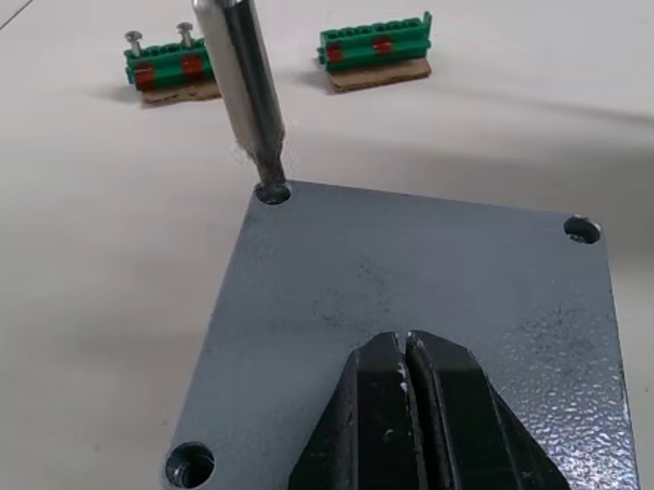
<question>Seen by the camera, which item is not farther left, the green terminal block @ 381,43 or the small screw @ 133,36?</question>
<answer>the green terminal block</answer>
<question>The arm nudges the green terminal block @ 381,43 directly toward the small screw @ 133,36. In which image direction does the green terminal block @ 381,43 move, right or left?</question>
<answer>left</answer>
